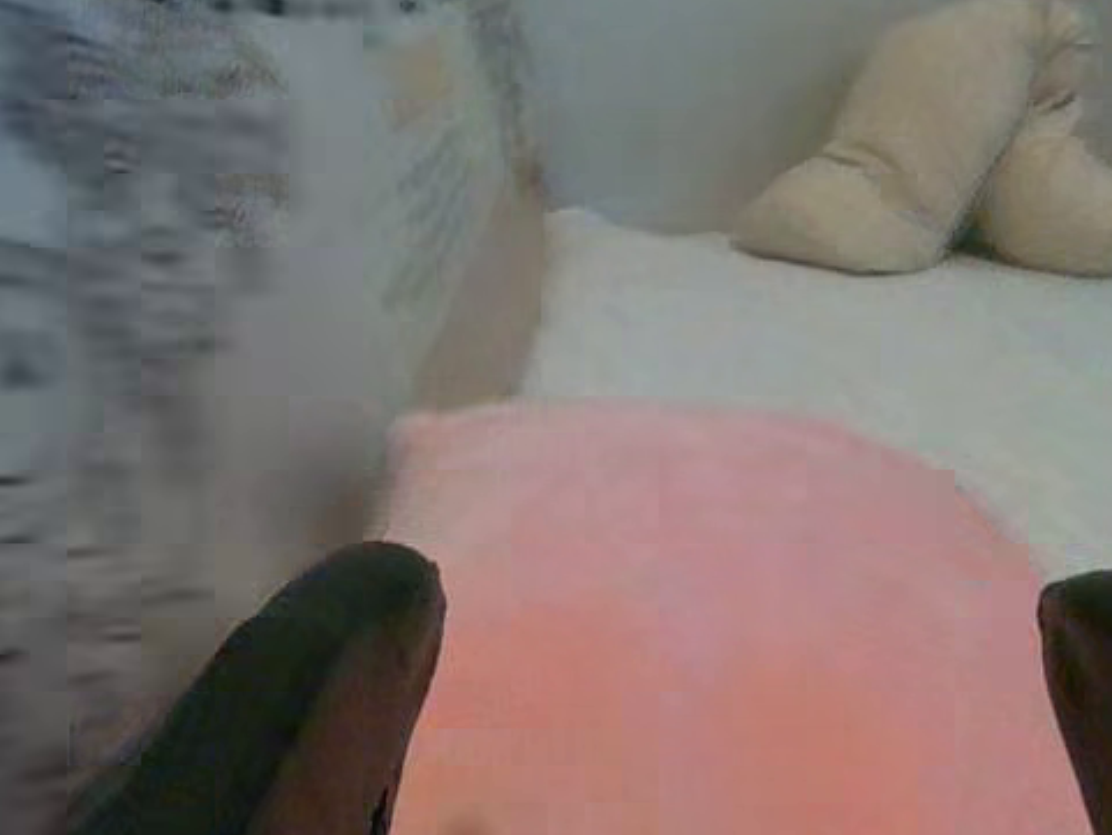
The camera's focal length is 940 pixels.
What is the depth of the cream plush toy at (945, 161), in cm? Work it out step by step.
Real size ≈ 25.3 cm
Opposite edges: (945, 254), (947, 9)
Size in pixels = sqrt((947 - 945)^2 + (254 - 9)^2) = 245 px
Depth = focal length * real size / size in pixels = 940 * 25.3 / 245 = 97.1 cm
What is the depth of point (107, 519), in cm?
20.6
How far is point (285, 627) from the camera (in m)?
0.077
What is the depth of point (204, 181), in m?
0.265
